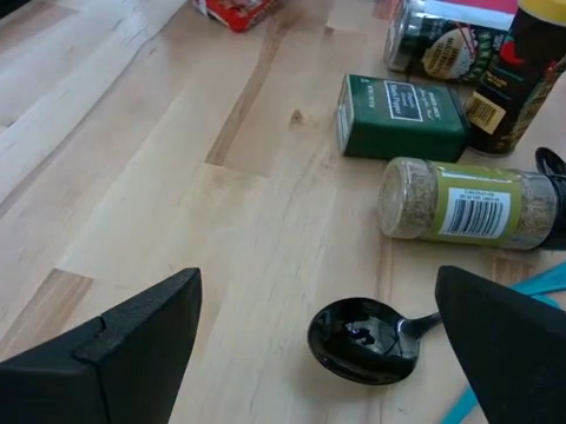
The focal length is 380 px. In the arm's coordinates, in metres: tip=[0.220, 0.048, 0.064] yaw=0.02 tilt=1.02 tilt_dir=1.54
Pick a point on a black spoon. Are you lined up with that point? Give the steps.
Black spoon: pixel (359, 342)
Where the gripper would land, going straight down: (291, 368)
Gap right in the image ≈ 0.025 m
Gap up in the image ≈ 0.003 m
Image right, in the arm's axes = (cos(yaw), sin(yaw)) = (cos(0.02), sin(0.02)) = (1.000, 0.020)
Image up, in the arm's axes = (-sin(yaw), cos(yaw)) = (-0.020, 1.000)
Move = gap right × image right + gap up × image up = 0.025 × (1.000, 0.020) + 0.003 × (-0.020, 1.000) = (0.025, 0.004) m
Goal = tip + move = (0.220, 0.048) + (0.025, 0.004) = (0.245, 0.052) m
Distance to move = √(0.025² + 0.004²) = 0.025 m
Lined up (within 0.02 m)? 0.025 ≥ 0.02, so no
